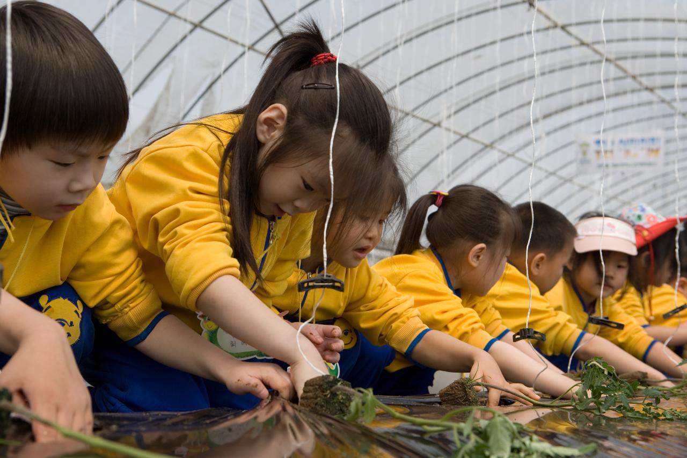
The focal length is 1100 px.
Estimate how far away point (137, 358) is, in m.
1.50
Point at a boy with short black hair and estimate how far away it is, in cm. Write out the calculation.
Location: (543, 281)
Edges: (514, 207), (582, 360)
Apparent size = sqrt((582 - 514)**2 + (360 - 207)**2) = 167 px
Real size ~ 37.5 cm
Distance = focal length * real size / apparent size = 1100 * 37.5 / 167 = 247.0 cm
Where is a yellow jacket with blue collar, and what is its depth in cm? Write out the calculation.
Location: (200, 219)
Edges: (142, 151), (268, 300)
Apparent size = sqrt((268 - 142)**2 + (300 - 151)**2) = 195 px
Real size ~ 25.9 cm
Distance = focal length * real size / apparent size = 1100 * 25.9 / 195 = 146.1 cm
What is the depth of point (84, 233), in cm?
140.9
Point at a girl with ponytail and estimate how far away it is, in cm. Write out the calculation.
Location: (242, 218)
Edges: (138, 408), (330, 53)
Apparent size = sqrt((330 - 138)**2 + (408 - 53)**2) = 404 px
Real size ~ 53.9 cm
Distance = focal length * real size / apparent size = 1100 * 53.9 / 404 = 146.8 cm
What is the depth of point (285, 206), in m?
1.46
